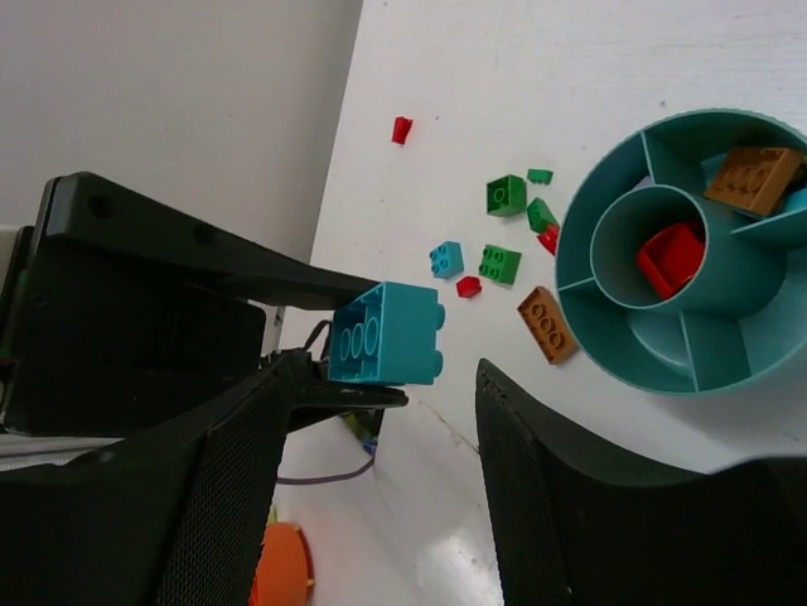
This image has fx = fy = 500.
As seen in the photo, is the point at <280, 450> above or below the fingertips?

Below

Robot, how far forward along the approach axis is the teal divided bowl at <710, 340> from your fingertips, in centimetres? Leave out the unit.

7.3

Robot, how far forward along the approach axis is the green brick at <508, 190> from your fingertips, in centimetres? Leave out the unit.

30.9

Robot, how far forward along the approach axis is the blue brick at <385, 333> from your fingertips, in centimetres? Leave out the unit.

1.0

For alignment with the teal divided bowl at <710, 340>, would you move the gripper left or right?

right

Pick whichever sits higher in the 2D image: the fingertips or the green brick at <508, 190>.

The green brick at <508, 190>

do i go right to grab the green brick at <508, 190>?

Yes

